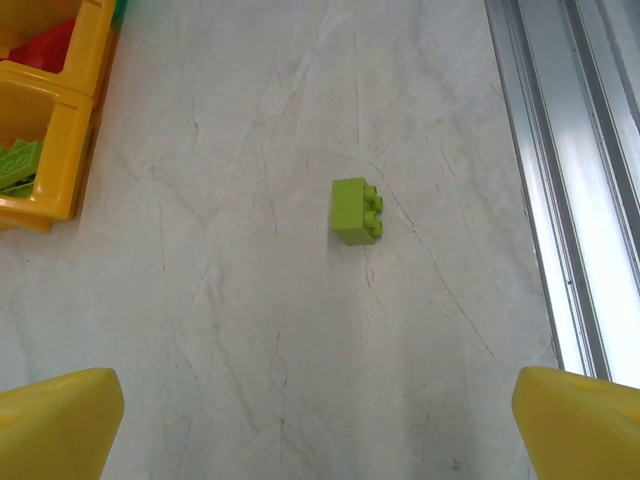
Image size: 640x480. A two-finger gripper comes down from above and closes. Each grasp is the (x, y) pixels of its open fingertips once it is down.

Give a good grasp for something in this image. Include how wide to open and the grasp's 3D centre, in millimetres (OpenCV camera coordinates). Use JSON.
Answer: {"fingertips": [[328, 220], [400, 215]], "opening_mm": 46, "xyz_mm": [30, -14, 244]}

